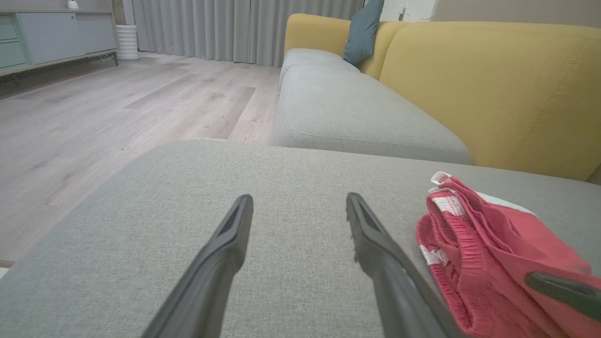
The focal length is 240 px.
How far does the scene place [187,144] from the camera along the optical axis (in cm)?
43.3

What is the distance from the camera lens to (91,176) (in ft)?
2.851

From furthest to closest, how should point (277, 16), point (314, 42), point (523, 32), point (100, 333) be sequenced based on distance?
point (277, 16), point (314, 42), point (523, 32), point (100, 333)

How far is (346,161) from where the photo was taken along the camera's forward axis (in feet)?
1.381

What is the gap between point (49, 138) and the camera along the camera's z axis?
106.3 centimetres

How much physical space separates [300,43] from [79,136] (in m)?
2.217

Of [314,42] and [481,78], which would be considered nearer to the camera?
[481,78]

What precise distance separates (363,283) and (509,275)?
106 mm

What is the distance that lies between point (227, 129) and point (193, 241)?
1.251 meters

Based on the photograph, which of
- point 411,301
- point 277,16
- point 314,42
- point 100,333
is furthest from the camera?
point 277,16

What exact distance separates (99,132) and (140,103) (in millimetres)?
501

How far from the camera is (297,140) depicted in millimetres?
619

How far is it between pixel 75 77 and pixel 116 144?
1.483 meters

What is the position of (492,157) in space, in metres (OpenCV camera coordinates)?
(0.536, -0.032, 0.661)

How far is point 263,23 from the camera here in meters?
3.303

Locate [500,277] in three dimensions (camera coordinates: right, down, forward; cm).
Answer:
(14.0, 7.6, 16.0)

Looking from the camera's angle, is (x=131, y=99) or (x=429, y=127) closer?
(x=429, y=127)

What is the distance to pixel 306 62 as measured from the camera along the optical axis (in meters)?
1.626

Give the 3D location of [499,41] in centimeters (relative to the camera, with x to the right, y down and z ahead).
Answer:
(58.4, -37.5, 69.4)

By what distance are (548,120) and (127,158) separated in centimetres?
140.8

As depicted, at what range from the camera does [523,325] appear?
15.0cm

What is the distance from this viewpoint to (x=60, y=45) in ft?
5.739

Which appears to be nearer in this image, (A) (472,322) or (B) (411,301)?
(B) (411,301)
